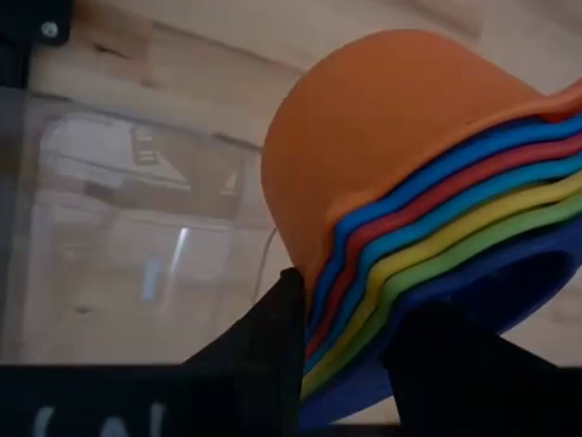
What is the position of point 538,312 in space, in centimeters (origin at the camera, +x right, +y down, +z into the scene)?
(29.2, 11.1, 44.4)

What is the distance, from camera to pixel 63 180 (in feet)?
0.956

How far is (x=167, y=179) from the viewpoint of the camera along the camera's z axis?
1.008ft

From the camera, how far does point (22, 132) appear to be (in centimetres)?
27.5

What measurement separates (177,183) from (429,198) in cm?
26.3

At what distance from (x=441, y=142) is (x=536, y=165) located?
1.9 cm

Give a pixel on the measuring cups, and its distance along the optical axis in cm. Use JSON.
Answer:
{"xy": [440, 182], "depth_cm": 7.3}

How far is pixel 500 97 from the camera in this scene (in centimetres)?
7.5

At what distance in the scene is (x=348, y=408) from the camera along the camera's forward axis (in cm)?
10.6

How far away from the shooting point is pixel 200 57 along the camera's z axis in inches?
11.41

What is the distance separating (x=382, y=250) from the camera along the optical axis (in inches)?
2.93

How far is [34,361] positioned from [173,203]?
170mm

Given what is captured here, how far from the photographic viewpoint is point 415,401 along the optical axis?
0.075 m

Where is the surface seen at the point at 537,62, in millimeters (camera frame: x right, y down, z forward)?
(230, -145, 354)

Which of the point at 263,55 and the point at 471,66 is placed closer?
the point at 471,66

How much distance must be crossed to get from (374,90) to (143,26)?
248mm

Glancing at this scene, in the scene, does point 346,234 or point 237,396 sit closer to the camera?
point 237,396
